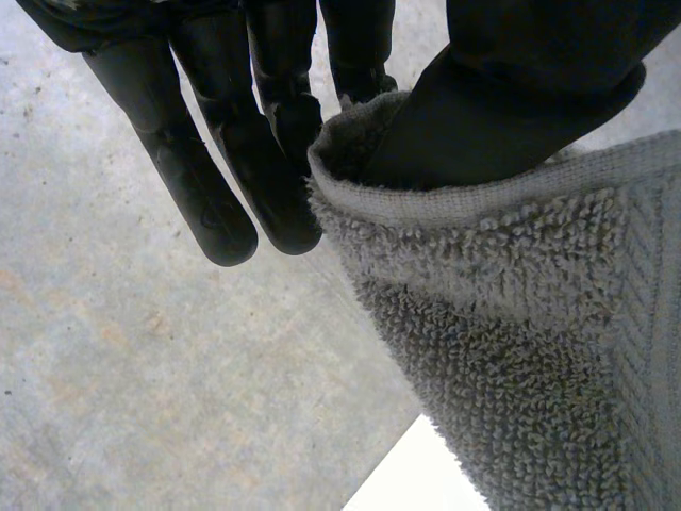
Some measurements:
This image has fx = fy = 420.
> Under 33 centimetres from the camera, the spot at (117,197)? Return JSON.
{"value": false}
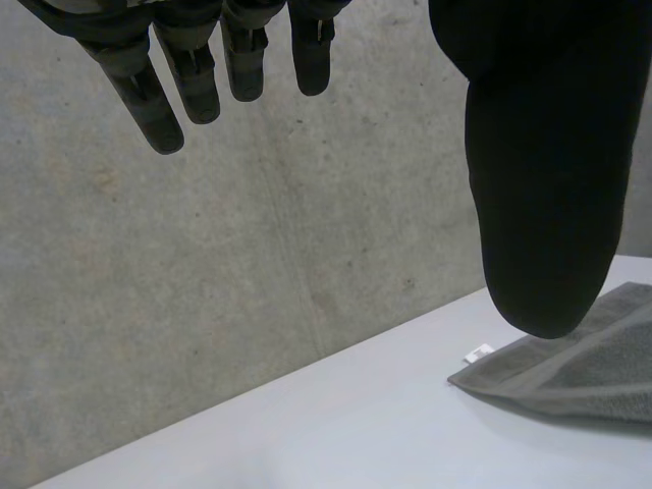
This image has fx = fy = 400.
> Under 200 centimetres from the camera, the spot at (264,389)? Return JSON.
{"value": true}
